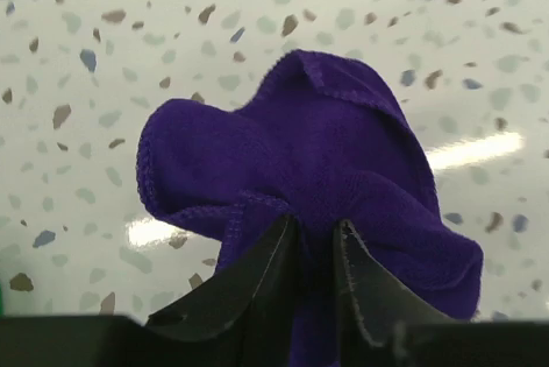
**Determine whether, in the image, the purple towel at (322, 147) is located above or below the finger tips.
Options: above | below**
above

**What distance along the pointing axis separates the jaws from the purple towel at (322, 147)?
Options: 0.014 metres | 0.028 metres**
0.028 metres

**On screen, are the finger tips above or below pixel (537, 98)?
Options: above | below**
below

